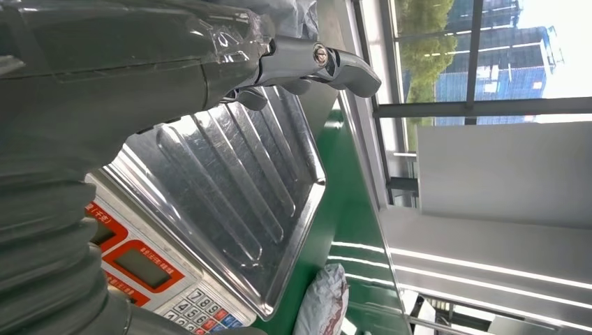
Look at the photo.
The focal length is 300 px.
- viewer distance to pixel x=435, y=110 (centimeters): 272
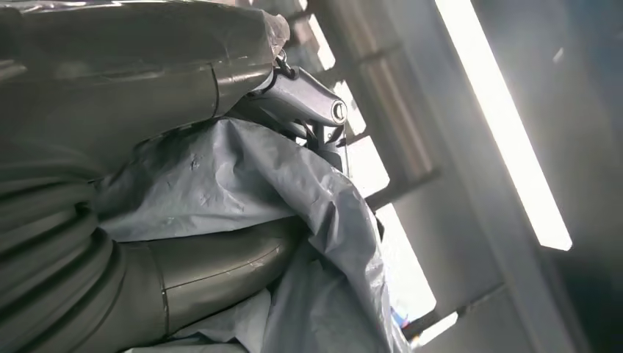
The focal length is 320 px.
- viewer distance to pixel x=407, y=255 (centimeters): 280
